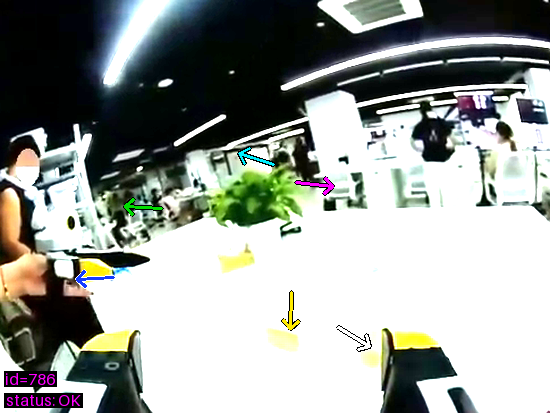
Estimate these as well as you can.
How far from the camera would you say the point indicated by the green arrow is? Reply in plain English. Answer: The point indicated by the green arrow has a depth from the camera of 5017 mm.
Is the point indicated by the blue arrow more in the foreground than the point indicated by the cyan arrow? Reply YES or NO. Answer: YES
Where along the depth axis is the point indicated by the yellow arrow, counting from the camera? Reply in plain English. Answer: Seen from the camera, the point indicated by the yellow arrow lies at a depth of 394 mm.
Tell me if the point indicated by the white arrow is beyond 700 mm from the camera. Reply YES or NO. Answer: NO
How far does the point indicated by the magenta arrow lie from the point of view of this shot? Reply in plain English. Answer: The point indicated by the magenta arrow sits 3673 mm from the camera.
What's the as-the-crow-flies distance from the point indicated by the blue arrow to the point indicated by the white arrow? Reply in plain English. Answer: The vector from the point indicated by the blue arrow to the point indicated by the white arrow has a length of 417 mm.
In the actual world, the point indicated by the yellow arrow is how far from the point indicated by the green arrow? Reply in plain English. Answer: The estimated distance from the point indicated by the green arrow to the point indicated by the yellow arrow is 5892 mm.
